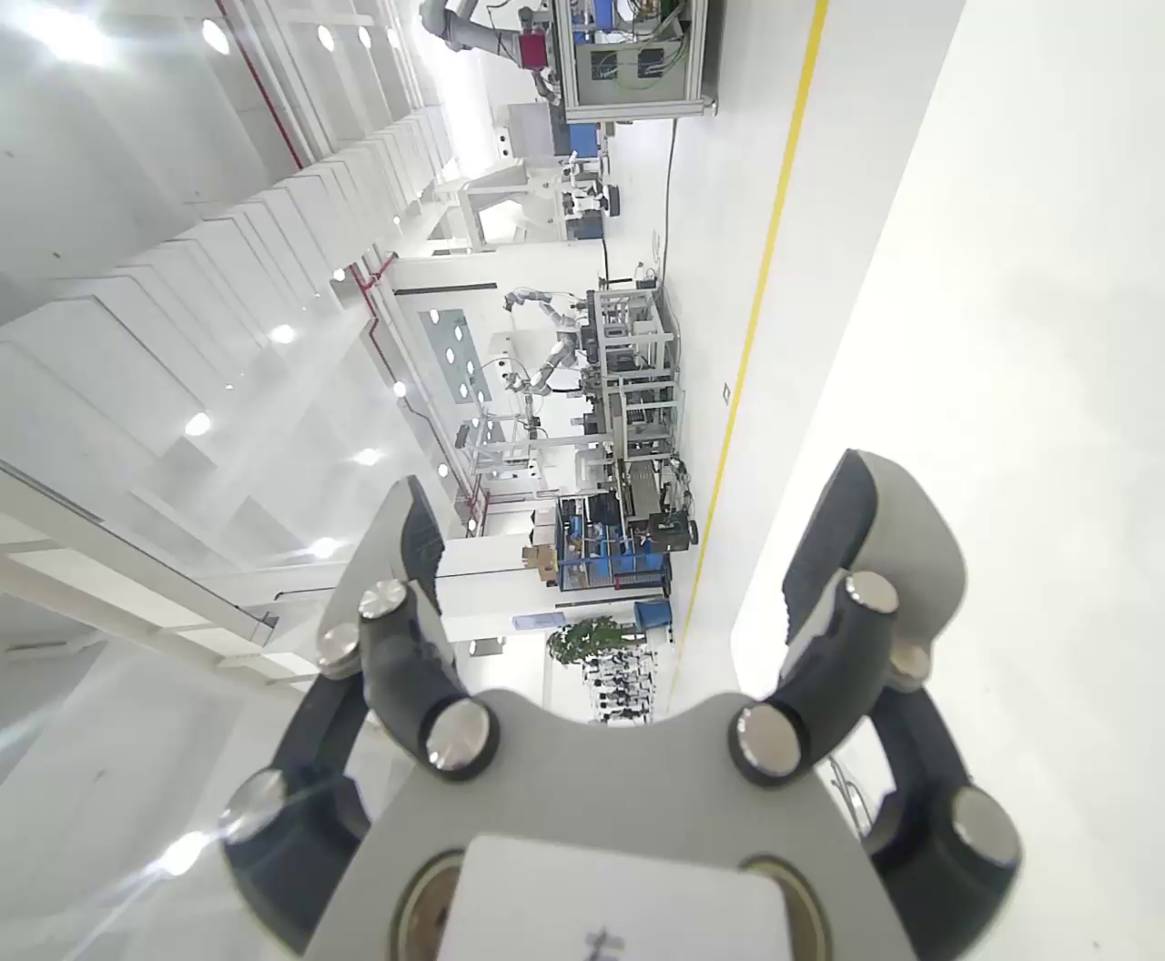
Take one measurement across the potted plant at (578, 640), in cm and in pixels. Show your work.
True size: about 120.4 cm
Edges: (548, 652), (625, 624)
Size in the image = sqrt((625 - 548)^2 + (652 - 624)^2) = 82 px
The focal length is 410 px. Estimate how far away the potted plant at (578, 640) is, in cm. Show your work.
Depth = focal length * true size / size in the image = 410 * 120.4 / 82 = 602.0 cm
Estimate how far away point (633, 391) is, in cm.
440.5
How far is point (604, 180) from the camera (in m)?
6.121
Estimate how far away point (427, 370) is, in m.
7.029
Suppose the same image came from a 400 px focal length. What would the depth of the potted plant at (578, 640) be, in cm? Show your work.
Depth = focal length * true size / size in the image = 400 * 120.4 / 82 = 587.3 cm
